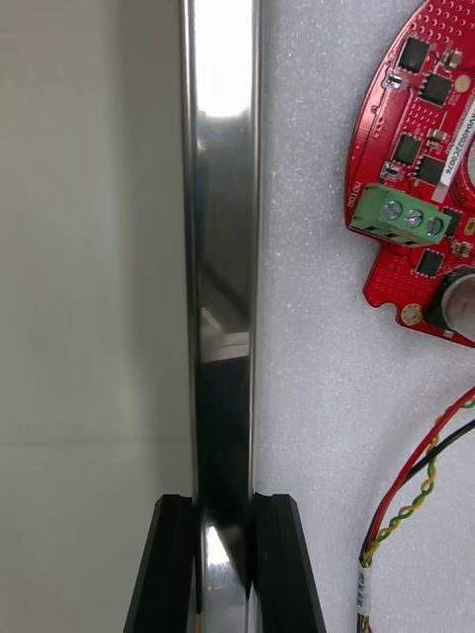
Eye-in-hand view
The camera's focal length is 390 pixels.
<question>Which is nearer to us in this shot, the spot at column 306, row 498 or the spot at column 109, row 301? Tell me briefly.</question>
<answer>Looks like the spot at column 109, row 301.</answer>
